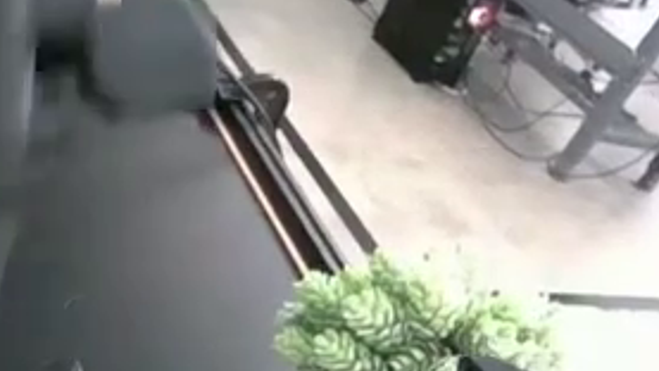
Please compare the point at [377, 177] and the point at [531, 103] and say which is nearer to the camera. point at [377, 177]
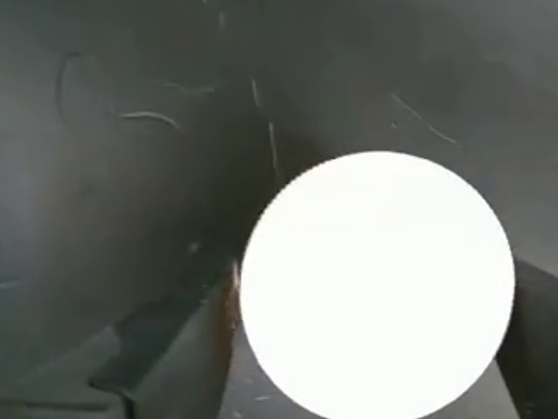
Please compare the point at [2, 188] and the point at [404, 277] and say which is nearer to the camera. point at [404, 277]
